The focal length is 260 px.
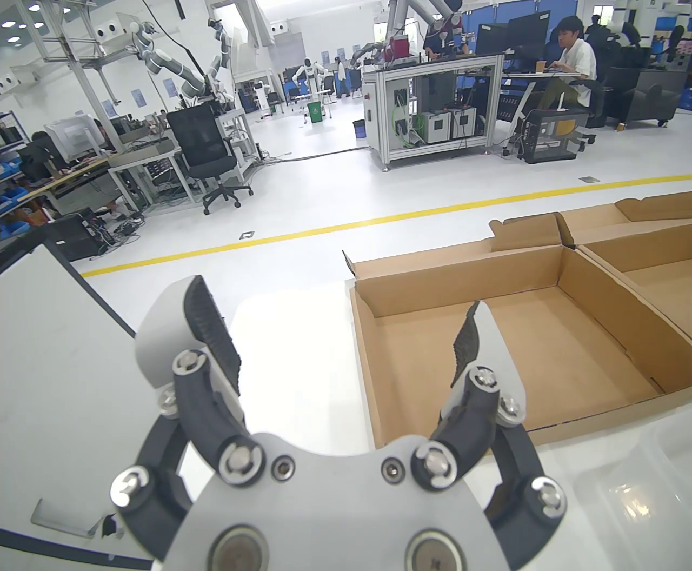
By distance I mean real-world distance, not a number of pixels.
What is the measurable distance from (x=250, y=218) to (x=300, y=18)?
523.7 cm

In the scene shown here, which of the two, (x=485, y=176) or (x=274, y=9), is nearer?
(x=485, y=176)

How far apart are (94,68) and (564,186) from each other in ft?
19.228

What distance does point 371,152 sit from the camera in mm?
3440

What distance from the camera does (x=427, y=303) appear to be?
0.391 metres

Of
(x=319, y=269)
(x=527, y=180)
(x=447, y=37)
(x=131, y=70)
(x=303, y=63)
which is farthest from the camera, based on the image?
(x=303, y=63)

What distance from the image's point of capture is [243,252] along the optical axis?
2058mm

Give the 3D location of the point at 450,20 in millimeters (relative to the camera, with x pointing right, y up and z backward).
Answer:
(1122, 2650, -2336)

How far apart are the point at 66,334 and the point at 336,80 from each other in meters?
6.988

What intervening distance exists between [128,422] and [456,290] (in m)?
0.631

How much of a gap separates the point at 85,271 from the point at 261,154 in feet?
9.373

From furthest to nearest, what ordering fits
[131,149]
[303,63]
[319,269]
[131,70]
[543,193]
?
[303,63] → [131,70] → [131,149] → [543,193] → [319,269]

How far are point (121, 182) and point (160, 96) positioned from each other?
284.9cm

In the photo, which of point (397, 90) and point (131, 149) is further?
point (131, 149)

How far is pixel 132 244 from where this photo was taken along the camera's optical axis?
2.587 meters

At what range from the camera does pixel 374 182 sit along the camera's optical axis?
104.54 inches

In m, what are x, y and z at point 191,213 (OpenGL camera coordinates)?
(-1.666, 0.871, -2.913)

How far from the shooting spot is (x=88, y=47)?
3067 mm

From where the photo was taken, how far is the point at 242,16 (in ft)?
11.215

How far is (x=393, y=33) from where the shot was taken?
94.51 inches

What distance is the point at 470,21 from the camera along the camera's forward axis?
10.296 feet

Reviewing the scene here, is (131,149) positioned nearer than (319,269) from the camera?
No

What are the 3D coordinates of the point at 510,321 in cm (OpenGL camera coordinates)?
(23.9, -4.5, -35.0)
